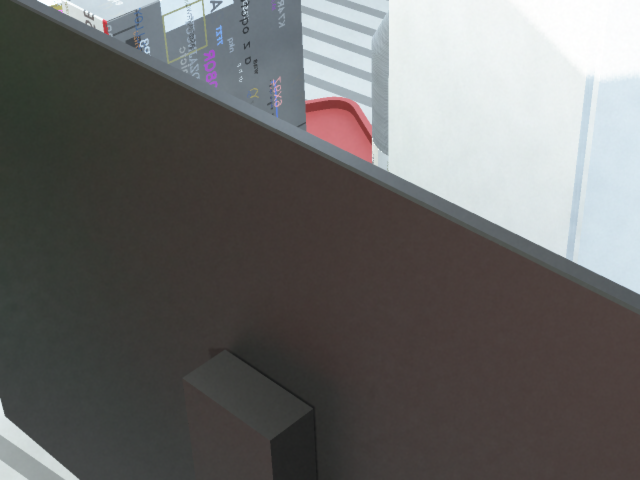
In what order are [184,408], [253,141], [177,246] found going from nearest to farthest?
[253,141] < [177,246] < [184,408]

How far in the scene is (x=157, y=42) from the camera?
0.83 meters

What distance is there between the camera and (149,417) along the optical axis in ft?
2.08

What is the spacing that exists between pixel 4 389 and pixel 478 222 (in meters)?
0.47

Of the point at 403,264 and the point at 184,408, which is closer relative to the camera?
the point at 403,264

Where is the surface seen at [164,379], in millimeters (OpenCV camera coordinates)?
(-77, 69, 599)

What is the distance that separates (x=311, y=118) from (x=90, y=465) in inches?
23.02

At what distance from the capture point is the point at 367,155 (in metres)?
1.18

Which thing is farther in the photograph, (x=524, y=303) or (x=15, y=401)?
(x=15, y=401)

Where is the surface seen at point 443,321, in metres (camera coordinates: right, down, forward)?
(0.043, 0.028, 0.418)

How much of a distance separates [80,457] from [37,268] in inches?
5.66

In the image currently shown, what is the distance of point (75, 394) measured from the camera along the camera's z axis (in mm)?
693

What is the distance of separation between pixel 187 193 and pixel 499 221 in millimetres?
171

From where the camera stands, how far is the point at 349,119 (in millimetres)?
1231

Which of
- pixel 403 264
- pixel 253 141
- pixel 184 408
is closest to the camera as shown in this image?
pixel 403 264

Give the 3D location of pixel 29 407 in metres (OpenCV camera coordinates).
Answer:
(-0.182, 0.105, 0.758)

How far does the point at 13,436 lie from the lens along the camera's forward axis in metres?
0.89

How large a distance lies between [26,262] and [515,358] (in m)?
0.34

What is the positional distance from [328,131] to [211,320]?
2.277 ft

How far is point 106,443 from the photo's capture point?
69.3 cm

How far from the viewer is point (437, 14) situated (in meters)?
0.63

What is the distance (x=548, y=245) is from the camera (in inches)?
21.24

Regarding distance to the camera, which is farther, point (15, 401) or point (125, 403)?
point (15, 401)
